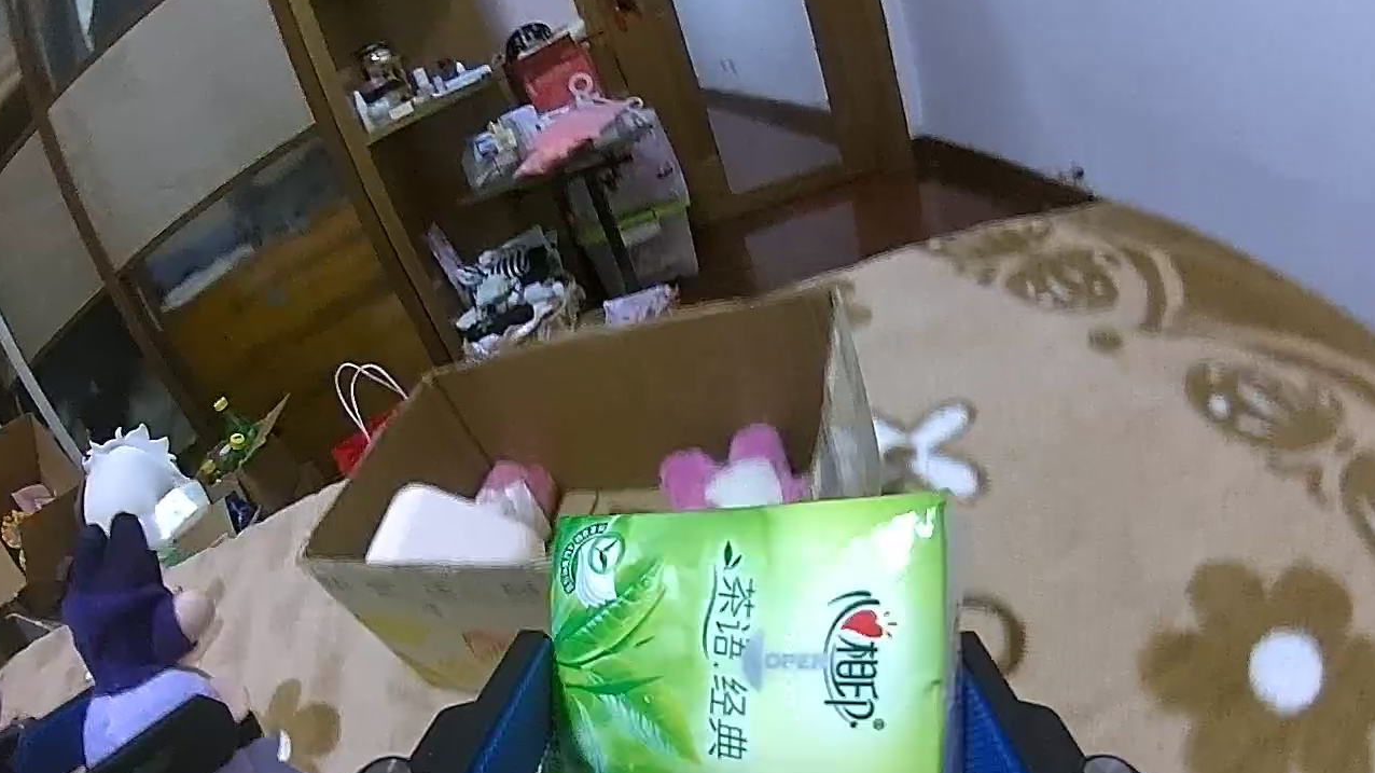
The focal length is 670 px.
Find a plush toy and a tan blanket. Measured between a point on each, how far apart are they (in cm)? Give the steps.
Plush toy: at (752, 477), depth ≈ 29.4 cm
Tan blanket: at (1262, 560), depth ≈ 23.1 cm
Gap in the image plane ≈ 23.1 cm
Depth gap = 29.4 - 23.1 = 6.3 cm
Distance = √(gap in the image plane² + depth gap²) = √(23.1² + 6.3²) = 23.9 cm
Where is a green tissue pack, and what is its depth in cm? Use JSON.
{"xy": [747, 661], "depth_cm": 9.7}
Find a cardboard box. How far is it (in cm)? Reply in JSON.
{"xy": [597, 403], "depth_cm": 34.6}
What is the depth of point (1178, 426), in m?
0.302
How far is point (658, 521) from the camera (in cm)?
11.3
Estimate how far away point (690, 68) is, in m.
1.690
